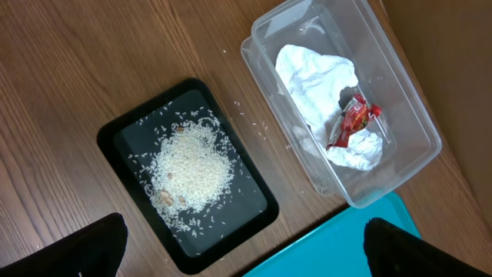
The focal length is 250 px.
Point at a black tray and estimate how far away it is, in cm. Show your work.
Position in the image: (127, 137)
Edges: (144, 103), (236, 246)
Size in pixels = sqrt((236 - 144)^2 + (246 - 103)^2) = 170 px
Actual size: about 29.0 cm
Distance = focal length * actual size / size in pixels = 250 * 29.0 / 170 = 42.6 cm
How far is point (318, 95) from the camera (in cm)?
43.2
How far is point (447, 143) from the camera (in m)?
0.52
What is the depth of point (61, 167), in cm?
39.1
